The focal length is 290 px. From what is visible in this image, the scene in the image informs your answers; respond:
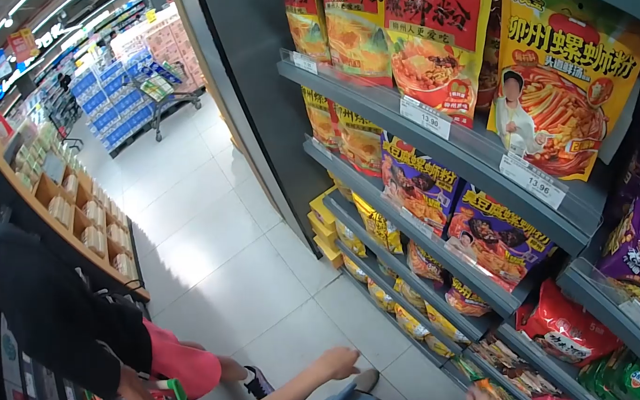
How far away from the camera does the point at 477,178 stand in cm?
37.9

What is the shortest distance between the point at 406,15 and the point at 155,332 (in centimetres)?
106.0

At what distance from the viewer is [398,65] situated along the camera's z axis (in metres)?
0.421

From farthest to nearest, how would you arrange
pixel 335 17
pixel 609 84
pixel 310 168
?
pixel 310 168
pixel 335 17
pixel 609 84

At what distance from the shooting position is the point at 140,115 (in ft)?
11.739

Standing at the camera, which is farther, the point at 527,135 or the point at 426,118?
the point at 426,118

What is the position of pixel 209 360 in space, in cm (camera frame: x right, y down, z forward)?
(-44.7, 62.5, 94.3)

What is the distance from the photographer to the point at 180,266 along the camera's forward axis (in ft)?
6.825

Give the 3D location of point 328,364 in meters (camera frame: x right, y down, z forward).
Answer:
(0.008, 0.333, 0.516)

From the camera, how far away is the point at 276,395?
0.422m

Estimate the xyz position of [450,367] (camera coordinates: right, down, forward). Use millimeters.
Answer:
(615, 837, 1138)

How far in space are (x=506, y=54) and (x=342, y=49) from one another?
32.4 centimetres

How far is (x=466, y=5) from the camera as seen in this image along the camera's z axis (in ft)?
0.864

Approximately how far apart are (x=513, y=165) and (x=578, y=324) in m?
0.442

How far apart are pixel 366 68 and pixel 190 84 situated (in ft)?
13.746

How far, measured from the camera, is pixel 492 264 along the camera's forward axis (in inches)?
19.84

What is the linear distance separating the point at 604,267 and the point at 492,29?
371 millimetres

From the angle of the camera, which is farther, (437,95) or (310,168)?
(310,168)

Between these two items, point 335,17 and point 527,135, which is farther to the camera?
point 335,17

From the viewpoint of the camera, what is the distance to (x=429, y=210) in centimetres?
59.2

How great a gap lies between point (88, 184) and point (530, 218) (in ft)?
9.683

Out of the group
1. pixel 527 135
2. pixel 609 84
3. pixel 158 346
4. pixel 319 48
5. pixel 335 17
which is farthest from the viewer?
pixel 158 346

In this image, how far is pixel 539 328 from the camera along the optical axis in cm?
45.4
